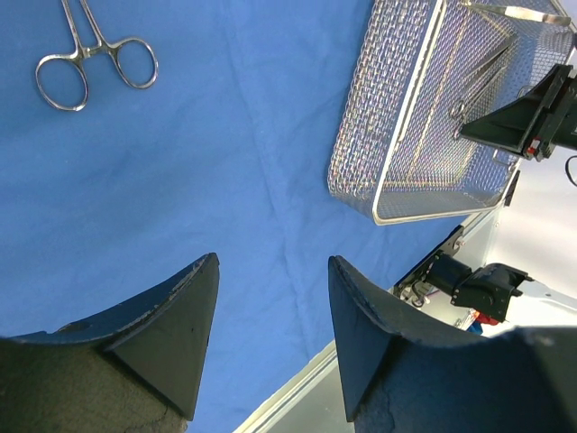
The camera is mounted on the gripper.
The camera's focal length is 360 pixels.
[INFO] the spot at pixel (424, 249) z-depth: 59 cm.
[INFO] the spot at pixel (440, 15) depth: 26 cm.
[INFO] the spot at pixel (516, 96) depth (from camera): 51 cm.
[INFO] the spot at pixel (548, 52) vs the spot at pixel (105, 285) closest: The spot at pixel (105, 285).
[INFO] point-to-point distance the spot at pixel (441, 192)–the spot at pixel (424, 249): 12 cm.
[INFO] range the spot at pixel (105, 285) to the spot at pixel (440, 15): 31 cm.
[INFO] the spot at pixel (441, 192) depth value: 51 cm.
